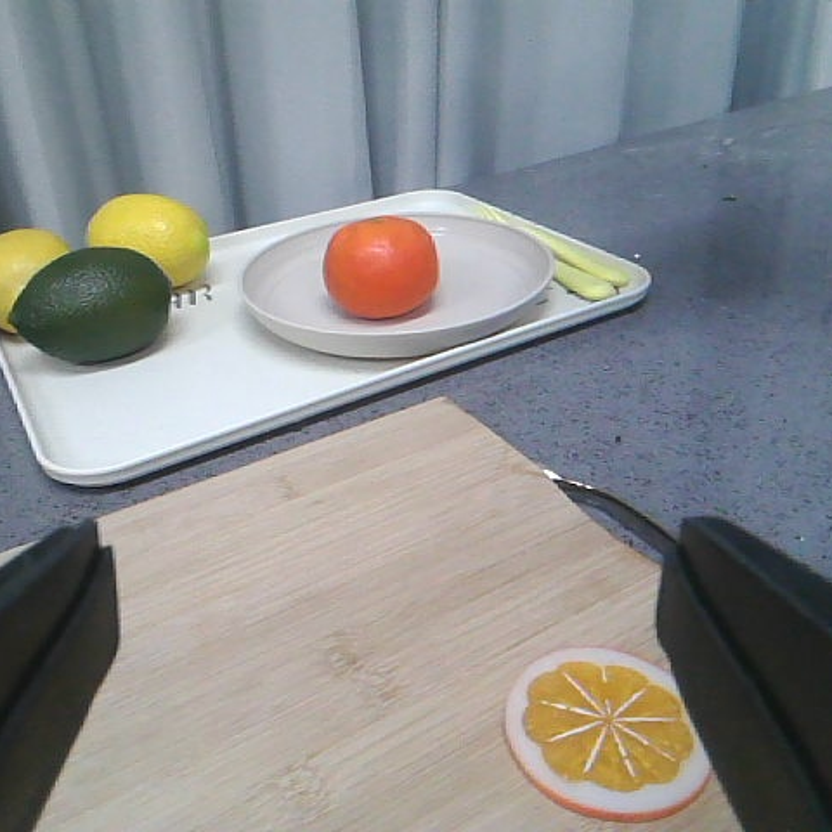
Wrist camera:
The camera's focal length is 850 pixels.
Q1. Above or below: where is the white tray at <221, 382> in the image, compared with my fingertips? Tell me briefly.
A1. In the image, the white tray at <221, 382> is above the fingertips.

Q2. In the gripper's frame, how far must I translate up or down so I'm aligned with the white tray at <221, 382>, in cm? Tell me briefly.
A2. Move 9.4 centimetres down.

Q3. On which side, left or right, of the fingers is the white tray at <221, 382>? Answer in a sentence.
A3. The side of the gripper that the white tray at <221, 382> is on is the left.

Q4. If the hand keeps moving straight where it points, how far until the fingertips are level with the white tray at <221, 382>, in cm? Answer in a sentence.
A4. Projected onto the approach axis, the distance from the fingertips to the white tray at <221, 382> comes to 34.4 centimetres.

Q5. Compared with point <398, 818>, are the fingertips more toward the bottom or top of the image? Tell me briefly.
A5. The fingertips are nearer the top of the image than point <398, 818>.

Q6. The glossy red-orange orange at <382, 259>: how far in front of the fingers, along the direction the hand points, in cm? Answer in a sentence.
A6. Ignoring sideways offset, the glossy red-orange orange at <382, 259> is ahead of the fingertips along the gripper's axis by 38.1 centimetres.

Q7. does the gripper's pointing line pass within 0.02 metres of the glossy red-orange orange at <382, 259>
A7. No

